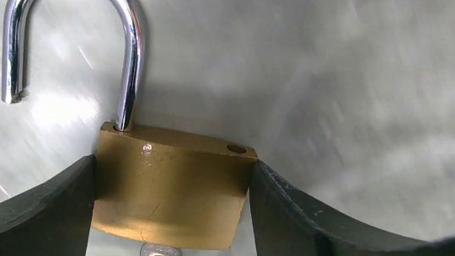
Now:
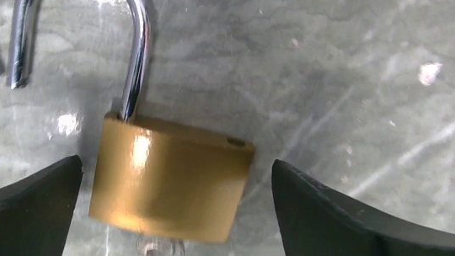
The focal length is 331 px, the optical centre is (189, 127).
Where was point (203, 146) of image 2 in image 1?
moved
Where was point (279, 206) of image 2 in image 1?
on the gripper
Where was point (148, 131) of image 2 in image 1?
moved
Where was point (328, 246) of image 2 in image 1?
on the gripper
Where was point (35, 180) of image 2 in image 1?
on the gripper
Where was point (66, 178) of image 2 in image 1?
on the gripper
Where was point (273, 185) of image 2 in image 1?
on the gripper
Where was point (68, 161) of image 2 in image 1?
on the gripper
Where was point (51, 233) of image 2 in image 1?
on the gripper
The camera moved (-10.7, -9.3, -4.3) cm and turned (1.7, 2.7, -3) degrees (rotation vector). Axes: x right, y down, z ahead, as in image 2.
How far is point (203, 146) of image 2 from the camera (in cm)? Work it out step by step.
In image 1: it moved, so can't triangulate
Depth by eye ≈ 13.7 cm
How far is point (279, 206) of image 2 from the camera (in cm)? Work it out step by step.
In image 1: it moves with the camera, so can't triangulate
Depth by eye ≈ 13.5 cm
